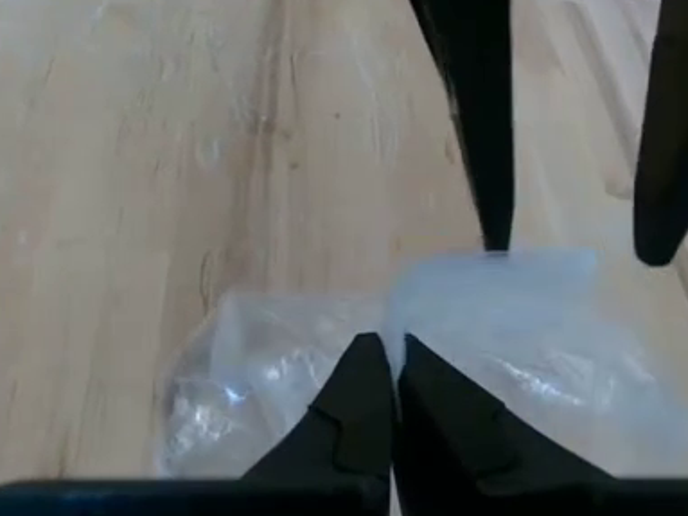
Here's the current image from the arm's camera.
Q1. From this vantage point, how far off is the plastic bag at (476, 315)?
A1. Depth: 24.6 centimetres.

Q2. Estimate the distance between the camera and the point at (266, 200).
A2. Depth: 24.1 centimetres.

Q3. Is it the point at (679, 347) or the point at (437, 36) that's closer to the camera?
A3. That's the point at (437, 36).

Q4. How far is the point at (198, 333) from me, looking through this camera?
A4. The camera is 20.1 centimetres from the point at (198, 333).

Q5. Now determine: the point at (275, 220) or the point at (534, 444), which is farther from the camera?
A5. It would be the point at (275, 220).

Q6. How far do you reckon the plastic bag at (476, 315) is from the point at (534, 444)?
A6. It comes to 18.3 centimetres.

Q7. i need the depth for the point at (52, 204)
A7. About 20.9 centimetres.

